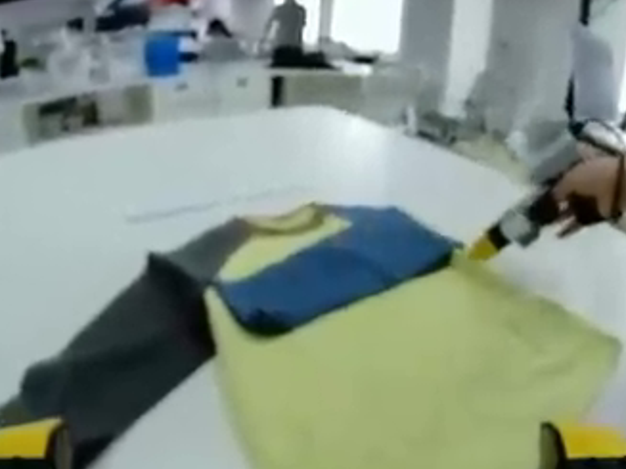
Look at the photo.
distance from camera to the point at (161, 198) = 0.59 m
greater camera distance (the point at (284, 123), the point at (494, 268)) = the point at (284, 123)
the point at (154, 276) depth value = 0.39 m
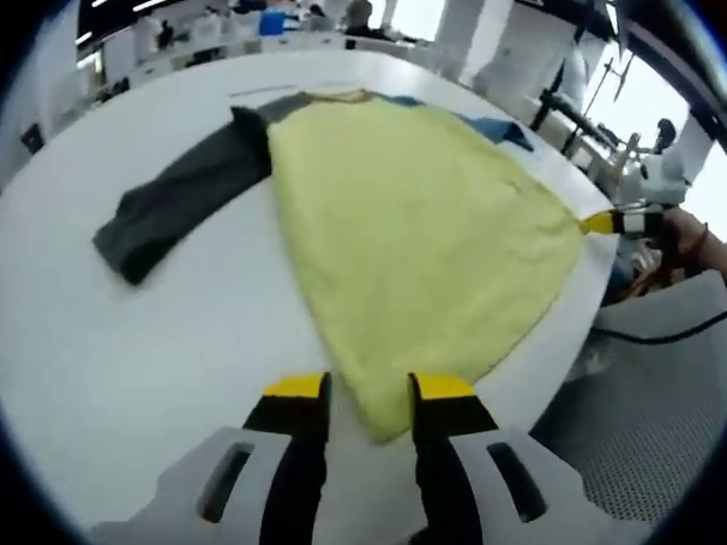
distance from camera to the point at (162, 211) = 0.16 m
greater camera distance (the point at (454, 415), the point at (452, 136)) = the point at (452, 136)
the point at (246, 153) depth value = 0.22 m
